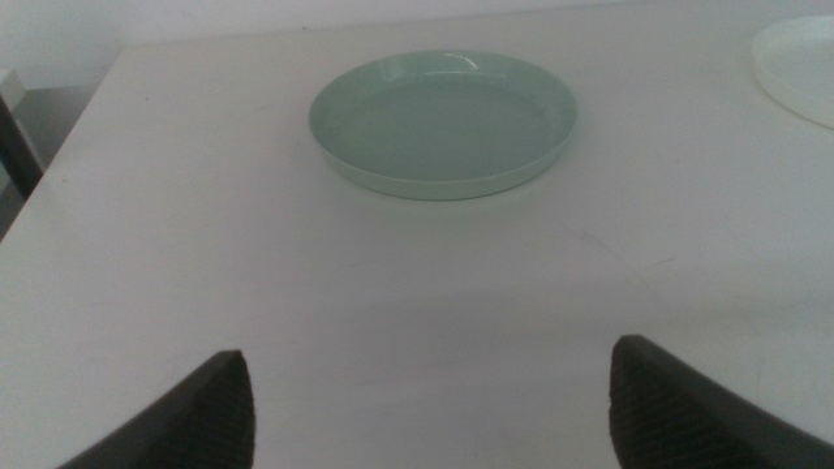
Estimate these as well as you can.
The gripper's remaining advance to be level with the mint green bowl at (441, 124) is 13.0 in.
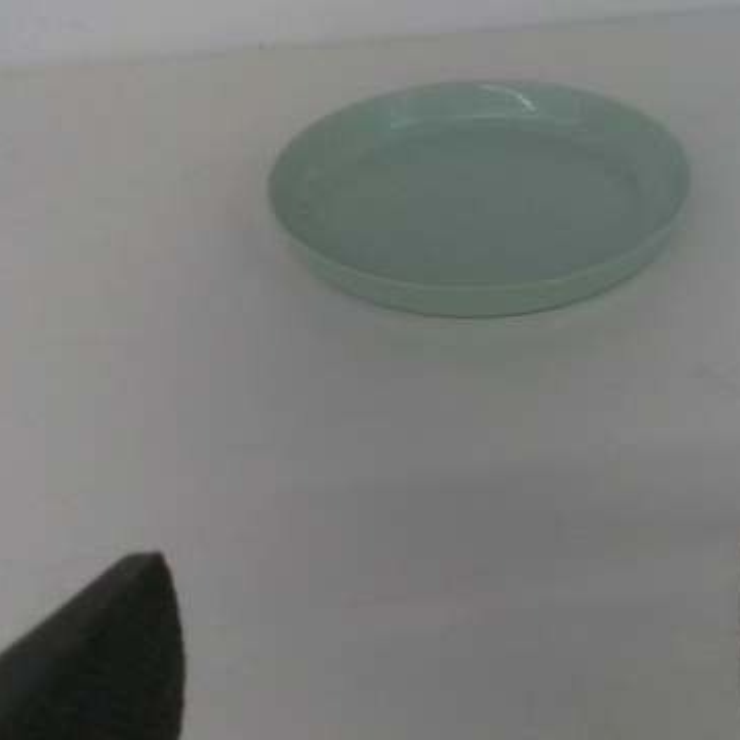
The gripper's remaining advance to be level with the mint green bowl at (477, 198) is 13.0 in.
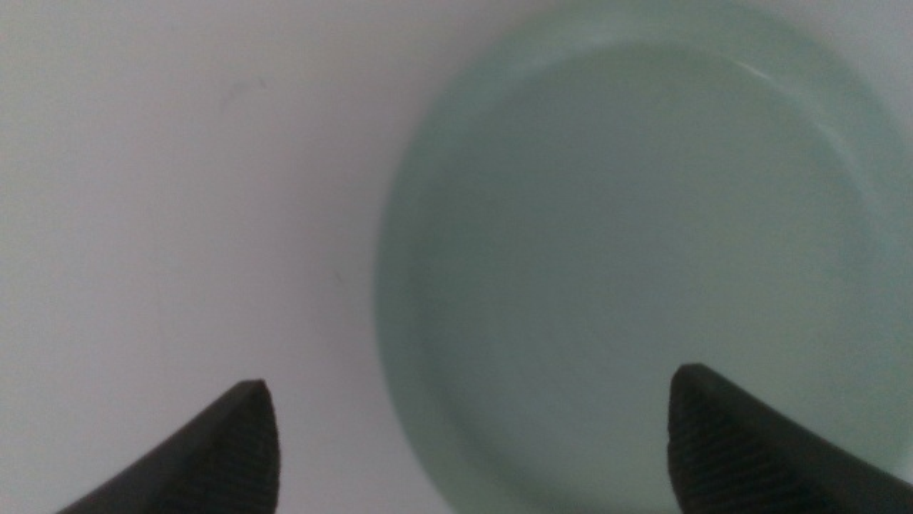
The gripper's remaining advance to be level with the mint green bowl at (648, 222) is 4.0 in.
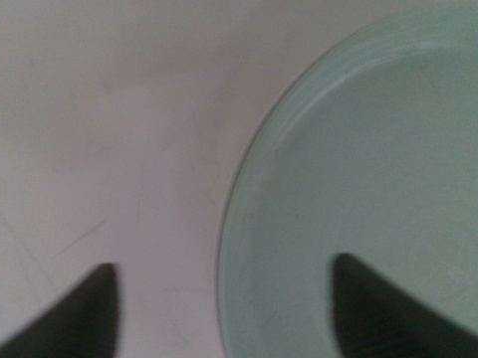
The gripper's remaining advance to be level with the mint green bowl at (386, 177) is 2.6 in.
